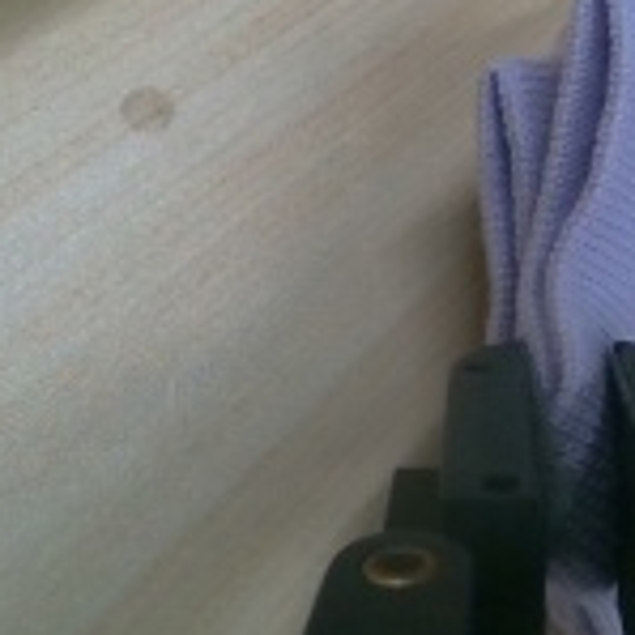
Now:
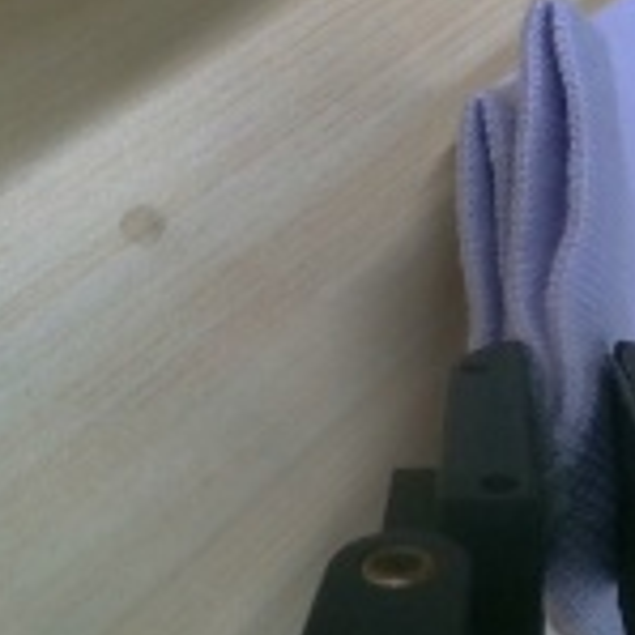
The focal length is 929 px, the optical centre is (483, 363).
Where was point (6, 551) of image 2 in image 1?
[1, 494]
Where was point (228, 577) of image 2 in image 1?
[273, 521]
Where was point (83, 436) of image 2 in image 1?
[89, 353]
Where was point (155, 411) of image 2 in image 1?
[174, 323]
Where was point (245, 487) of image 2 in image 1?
[286, 413]
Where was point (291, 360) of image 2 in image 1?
[329, 265]
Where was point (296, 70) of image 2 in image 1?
out of view
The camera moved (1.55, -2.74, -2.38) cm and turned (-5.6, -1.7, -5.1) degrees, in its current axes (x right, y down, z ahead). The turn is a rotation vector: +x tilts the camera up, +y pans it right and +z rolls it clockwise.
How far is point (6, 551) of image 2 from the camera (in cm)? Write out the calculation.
In image 1: (1, 494)
Lens distortion: small
With the camera's turn undone = (1, 494) rotated by (5.6, 1.7, 5.1) degrees = (33, 360)
Disparity in y = 360 - 551 = -191 px
Pixels from centre = 360 - 363 = -3 px
Depth = (focal length * move down - pixels from centre * move ahead) / disparity = (929 * (-2.74) - (-3) * (-2.38)) / (-191) = (-2545.46 - 7.14) / (-191) = -2552.6 / (-191) = 13.4 cm
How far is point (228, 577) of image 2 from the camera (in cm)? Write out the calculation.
In image 1: (273, 521)
Lens distortion: small
With the camera's turn undone = (273, 521) rotated by (5.6, 1.7, 5.1) degrees = (295, 411)
Disparity in y = 411 - 577 = -166 px
Pixels from centre = 411 - 363 = 48 px
Depth = (focal length * move down - pixels from centre * move ahead) / disparity = (929 * (-2.74) - 48 * (-2.38)) / (-166) = (-2545.46 - (-114.24)) / (-166) = -2431.22 / (-166) = 14.6 cm
